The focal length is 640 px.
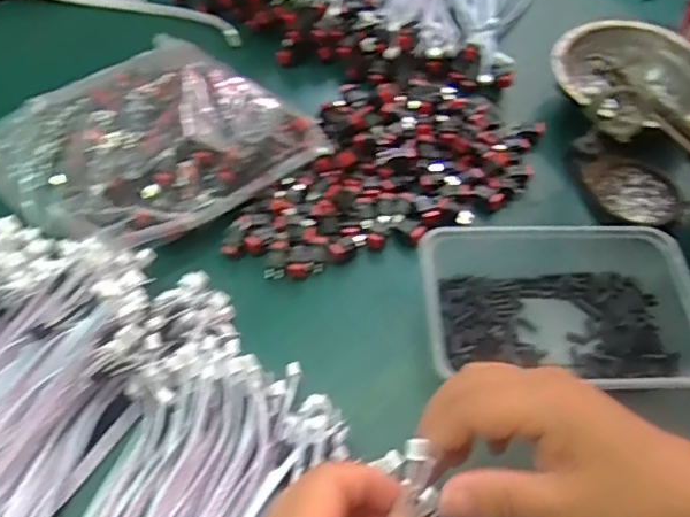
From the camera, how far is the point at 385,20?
1.794 ft

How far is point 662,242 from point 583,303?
0.062 m

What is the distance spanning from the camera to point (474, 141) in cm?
49.4

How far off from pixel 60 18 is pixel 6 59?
0.203 ft

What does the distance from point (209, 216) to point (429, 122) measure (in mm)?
185

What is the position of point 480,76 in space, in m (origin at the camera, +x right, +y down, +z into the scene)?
(0.116, -0.156, 0.549)

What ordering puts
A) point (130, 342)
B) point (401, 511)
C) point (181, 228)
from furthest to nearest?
point (181, 228) → point (130, 342) → point (401, 511)

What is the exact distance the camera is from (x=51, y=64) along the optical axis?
0.595 meters

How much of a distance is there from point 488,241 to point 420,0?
10.57 inches

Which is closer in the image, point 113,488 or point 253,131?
point 113,488

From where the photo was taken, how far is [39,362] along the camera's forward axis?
1.156ft

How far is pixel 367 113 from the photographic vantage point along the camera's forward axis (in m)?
0.503

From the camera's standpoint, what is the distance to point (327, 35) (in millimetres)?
549

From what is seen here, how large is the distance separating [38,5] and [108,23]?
0.069 metres

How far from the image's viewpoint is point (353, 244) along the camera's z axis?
444 mm

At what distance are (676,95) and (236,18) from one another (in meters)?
0.381

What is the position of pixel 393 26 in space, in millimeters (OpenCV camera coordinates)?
(41, -197, 542)

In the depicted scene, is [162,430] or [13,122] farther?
[13,122]

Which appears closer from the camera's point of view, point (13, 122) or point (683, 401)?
point (683, 401)

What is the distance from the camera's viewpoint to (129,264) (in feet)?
1.329

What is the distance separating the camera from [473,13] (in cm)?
57.0

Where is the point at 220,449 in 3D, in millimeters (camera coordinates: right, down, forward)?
(-67, 103, 345)

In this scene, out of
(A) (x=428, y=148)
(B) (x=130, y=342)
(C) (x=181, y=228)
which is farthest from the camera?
(A) (x=428, y=148)
